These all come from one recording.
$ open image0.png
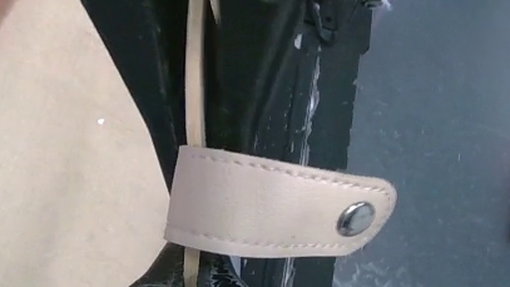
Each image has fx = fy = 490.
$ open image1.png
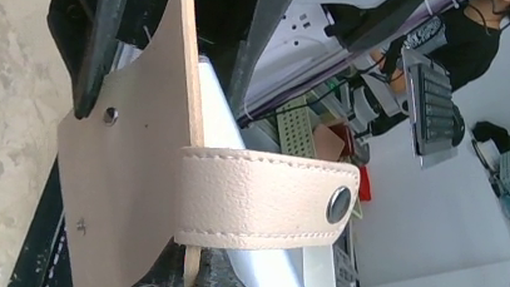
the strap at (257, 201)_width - 21 millimeters
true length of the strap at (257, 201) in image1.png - 42 millimeters
